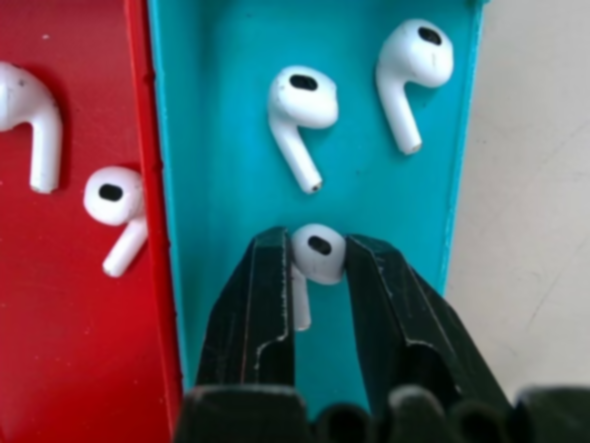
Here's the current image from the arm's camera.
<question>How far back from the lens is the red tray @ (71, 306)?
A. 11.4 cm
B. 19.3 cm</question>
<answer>A. 11.4 cm</answer>
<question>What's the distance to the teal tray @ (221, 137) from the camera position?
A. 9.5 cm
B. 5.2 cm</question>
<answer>A. 9.5 cm</answer>
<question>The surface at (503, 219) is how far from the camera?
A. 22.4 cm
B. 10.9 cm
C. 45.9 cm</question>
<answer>B. 10.9 cm</answer>
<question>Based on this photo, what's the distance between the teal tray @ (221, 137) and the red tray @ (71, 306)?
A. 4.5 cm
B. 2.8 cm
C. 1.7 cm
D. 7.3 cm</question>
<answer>D. 7.3 cm</answer>
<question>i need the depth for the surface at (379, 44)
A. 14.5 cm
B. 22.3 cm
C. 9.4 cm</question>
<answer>C. 9.4 cm</answer>
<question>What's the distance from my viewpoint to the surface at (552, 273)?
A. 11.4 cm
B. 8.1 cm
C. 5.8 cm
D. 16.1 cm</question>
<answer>A. 11.4 cm</answer>
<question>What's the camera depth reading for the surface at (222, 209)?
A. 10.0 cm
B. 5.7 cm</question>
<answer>A. 10.0 cm</answer>
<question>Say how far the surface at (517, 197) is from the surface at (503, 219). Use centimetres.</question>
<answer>0.7 cm</answer>
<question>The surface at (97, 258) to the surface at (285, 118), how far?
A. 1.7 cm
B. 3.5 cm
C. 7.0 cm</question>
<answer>C. 7.0 cm</answer>
